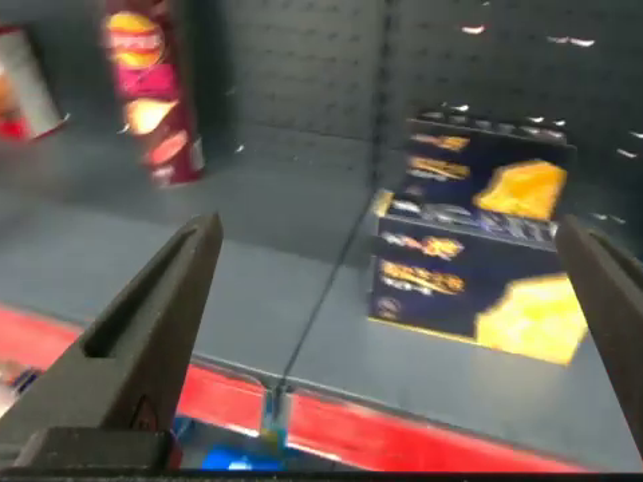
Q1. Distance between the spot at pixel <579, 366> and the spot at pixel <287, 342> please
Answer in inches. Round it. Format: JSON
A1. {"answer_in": 9}

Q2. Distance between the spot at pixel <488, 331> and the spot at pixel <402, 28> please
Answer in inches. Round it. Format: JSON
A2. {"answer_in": 11}

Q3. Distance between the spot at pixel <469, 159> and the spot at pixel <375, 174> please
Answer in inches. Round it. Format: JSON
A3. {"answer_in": 5}

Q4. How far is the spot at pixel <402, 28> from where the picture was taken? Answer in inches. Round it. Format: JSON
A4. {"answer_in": 16}

